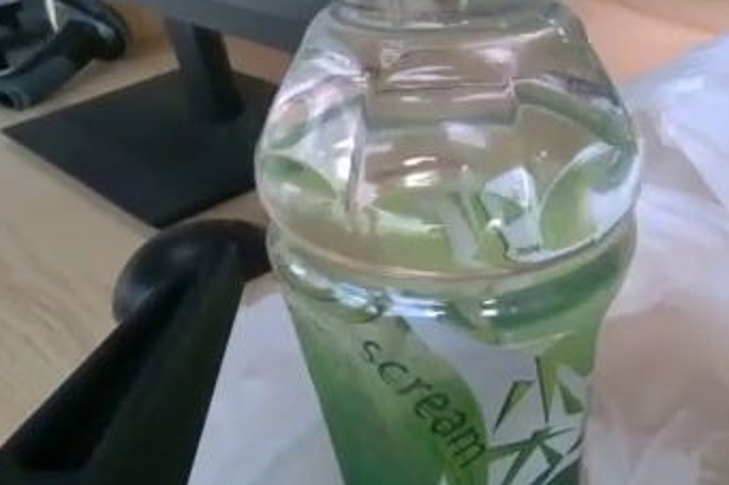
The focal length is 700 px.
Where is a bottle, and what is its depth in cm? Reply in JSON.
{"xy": [447, 161], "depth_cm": 9.0}
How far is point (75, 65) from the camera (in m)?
0.625
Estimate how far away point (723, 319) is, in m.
0.228
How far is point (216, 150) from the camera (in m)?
0.488
